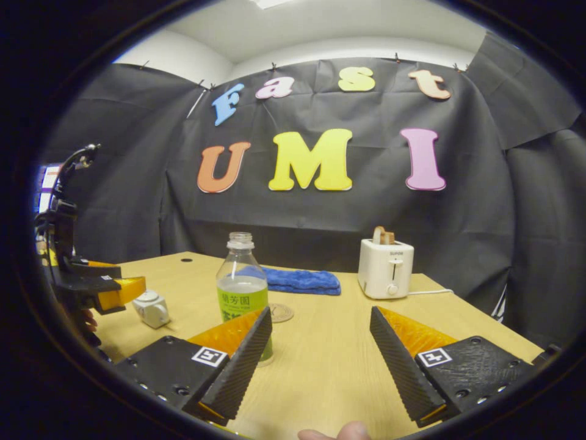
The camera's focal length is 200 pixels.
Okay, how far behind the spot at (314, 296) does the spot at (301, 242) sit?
Roughly 30 cm farther from the camera.
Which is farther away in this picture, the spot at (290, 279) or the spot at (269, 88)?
The spot at (269, 88) lies farther out.
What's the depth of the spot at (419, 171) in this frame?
That's 61 cm.
